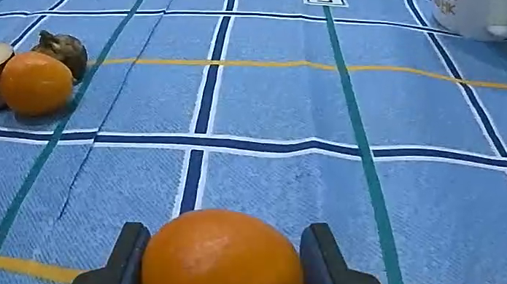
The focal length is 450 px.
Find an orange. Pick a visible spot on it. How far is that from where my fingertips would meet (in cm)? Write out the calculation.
Where the fingertips would meet: pixel (226, 242), depth ≈ 12.9 cm
Orange: pixel (219, 273), depth ≈ 9.3 cm
Ahead = object depth - fingertip depth = 9.3 - 12.9 = -3.6 cm
Right of the fingertips ≈ -0.2 cm
Down from the fingertips ≈ -0.3 cm
Straight-line distance = sqrt(ahead^2 + right^2 + down^2) = sqrt((-3.6)^2 + (-0.2)^2 + (-0.3)^2) = 3.6 cm
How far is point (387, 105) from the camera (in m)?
0.229
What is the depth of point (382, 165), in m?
0.191
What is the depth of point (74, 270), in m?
0.150
